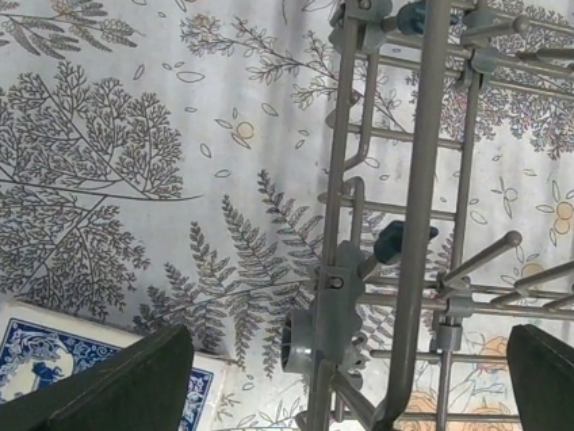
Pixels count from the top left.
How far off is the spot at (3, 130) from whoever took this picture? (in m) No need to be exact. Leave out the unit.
0.25
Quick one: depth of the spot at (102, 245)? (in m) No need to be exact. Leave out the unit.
0.26
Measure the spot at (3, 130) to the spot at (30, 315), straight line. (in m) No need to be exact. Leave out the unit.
0.08
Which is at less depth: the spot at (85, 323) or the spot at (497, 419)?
spot at (85, 323)
